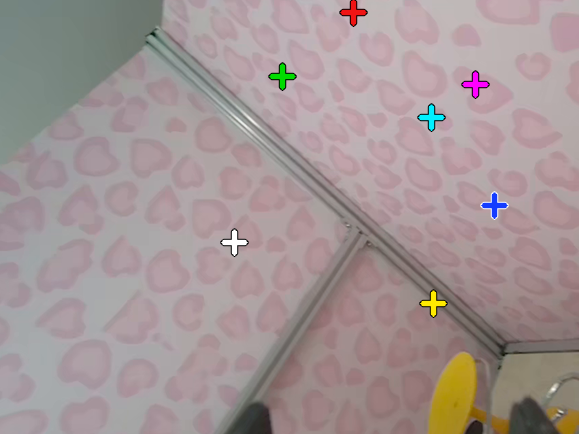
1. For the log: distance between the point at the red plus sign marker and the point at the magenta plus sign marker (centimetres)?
~19.2 cm
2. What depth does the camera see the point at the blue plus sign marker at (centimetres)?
~67.7 cm
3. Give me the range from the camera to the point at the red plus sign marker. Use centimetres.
~59.7 cm
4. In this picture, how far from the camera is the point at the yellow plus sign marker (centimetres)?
~98.1 cm
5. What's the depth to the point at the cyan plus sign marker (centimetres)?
~63.4 cm
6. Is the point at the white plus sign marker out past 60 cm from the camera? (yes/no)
yes
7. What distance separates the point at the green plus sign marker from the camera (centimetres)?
~80.5 cm
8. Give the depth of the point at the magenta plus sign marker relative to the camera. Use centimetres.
~54.0 cm
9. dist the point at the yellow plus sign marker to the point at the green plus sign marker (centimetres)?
~55.4 cm
